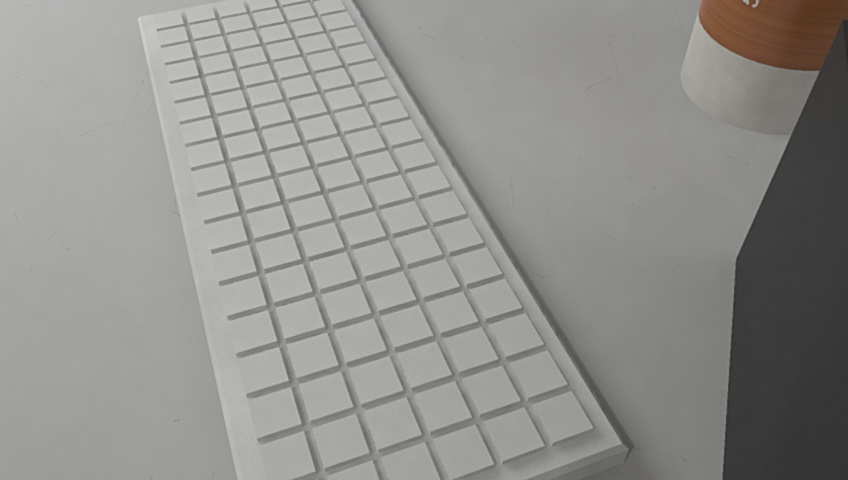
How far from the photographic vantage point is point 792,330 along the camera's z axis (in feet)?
0.729

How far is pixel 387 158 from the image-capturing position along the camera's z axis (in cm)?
36.0

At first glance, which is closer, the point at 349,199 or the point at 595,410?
the point at 595,410

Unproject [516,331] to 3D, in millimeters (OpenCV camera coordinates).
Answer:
(36, 35, 289)

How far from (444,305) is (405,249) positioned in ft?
0.113

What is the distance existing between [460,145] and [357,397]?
0.167 metres

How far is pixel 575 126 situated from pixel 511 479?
214 mm

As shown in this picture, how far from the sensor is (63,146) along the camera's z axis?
1.295 feet

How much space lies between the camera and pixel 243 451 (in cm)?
25.9

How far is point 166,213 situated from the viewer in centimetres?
36.0

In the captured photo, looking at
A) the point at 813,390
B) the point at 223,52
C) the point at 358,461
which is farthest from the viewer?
the point at 223,52

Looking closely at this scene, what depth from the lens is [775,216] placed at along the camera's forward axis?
0.279 metres

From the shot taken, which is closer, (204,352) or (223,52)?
(204,352)

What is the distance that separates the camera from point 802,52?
361mm

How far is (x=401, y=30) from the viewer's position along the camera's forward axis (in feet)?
1.544

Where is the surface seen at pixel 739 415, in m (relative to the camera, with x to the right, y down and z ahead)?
(0.111, 0.062, 0.262)

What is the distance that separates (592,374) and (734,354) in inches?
2.20
